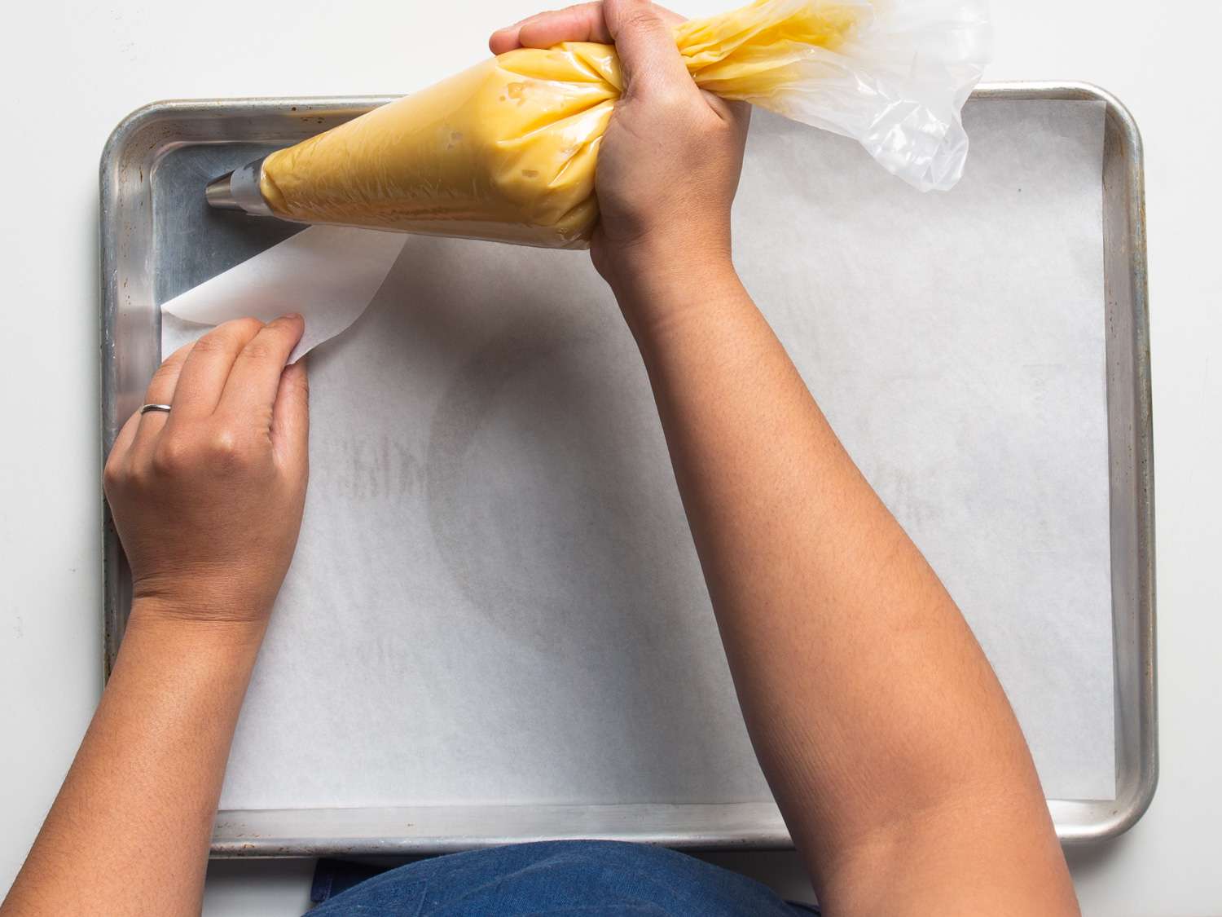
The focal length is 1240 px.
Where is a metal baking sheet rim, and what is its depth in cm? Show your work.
Pixel: (657, 823)
Edge pixels: (107, 434), (1149, 574)
Span in the image = sqrt((1149 - 107)^2 + (574 - 434)^2) = 1051 px
Physical span ≈ 45.8 cm
Depth = focal length * physical span / span in the image = 1240 * 45.8 / 1051 = 54.0 cm
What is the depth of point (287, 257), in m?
0.536
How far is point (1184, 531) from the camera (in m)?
0.566
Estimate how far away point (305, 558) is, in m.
0.545
